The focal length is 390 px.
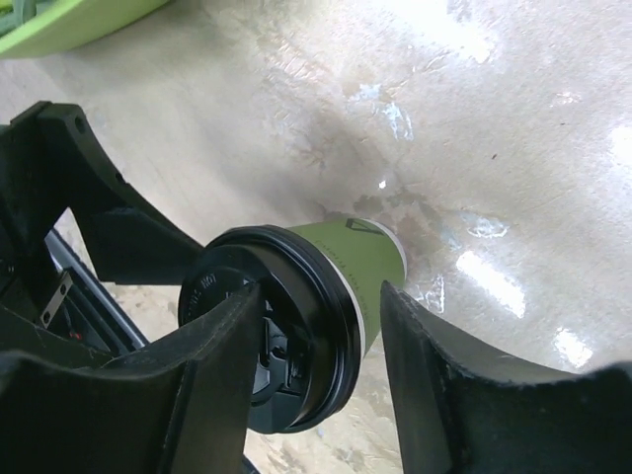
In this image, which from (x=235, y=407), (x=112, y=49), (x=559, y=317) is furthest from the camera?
(x=112, y=49)

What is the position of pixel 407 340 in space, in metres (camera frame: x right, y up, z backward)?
(0.022, -0.025, -0.101)

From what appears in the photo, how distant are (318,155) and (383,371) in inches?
6.19

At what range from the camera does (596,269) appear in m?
0.193

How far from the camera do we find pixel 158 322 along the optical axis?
409 millimetres

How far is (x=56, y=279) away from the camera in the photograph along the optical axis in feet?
0.673

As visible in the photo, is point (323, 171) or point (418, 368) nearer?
point (418, 368)

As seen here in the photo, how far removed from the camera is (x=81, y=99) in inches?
15.00

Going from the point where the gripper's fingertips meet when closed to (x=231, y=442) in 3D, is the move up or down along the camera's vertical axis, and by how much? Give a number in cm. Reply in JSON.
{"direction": "down", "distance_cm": 3.5}

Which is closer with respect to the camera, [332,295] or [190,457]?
[190,457]

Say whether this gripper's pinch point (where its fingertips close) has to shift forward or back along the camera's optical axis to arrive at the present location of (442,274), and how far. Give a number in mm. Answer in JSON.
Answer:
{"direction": "forward", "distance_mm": 86}

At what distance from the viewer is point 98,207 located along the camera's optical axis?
0.647 ft

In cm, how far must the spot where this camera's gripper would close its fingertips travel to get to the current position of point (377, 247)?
6.2

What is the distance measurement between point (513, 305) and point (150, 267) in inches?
8.17

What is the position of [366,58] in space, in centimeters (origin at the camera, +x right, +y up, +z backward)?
(2.5, 10.8, -22.7)

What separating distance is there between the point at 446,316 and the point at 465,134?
0.356 feet

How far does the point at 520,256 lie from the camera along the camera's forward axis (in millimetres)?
210

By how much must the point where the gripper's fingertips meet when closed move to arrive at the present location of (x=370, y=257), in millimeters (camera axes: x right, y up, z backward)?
(24, 11, -37)

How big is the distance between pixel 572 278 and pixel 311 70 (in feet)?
0.634

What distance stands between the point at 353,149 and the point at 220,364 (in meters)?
0.183

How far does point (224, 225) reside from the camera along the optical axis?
0.321 meters

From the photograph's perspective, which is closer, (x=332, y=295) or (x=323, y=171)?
(x=332, y=295)

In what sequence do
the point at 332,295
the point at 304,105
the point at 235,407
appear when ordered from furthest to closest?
1. the point at 304,105
2. the point at 332,295
3. the point at 235,407

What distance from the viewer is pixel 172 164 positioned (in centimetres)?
33.6

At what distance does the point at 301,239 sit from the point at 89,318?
42.3cm

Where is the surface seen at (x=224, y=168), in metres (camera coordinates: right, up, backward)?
(-0.078, 0.059, -0.305)

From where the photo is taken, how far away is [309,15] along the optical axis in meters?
0.238
